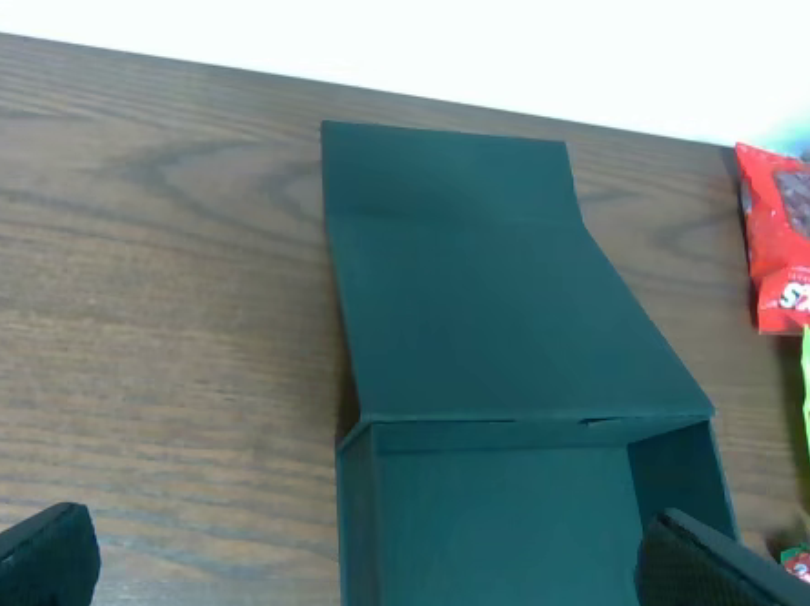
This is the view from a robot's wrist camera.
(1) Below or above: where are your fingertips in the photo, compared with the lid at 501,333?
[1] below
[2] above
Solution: 1
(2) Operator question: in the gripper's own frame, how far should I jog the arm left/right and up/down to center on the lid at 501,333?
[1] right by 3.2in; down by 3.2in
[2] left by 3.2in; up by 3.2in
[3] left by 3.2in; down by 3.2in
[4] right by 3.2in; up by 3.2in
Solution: 1
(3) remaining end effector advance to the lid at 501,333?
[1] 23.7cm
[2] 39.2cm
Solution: 1
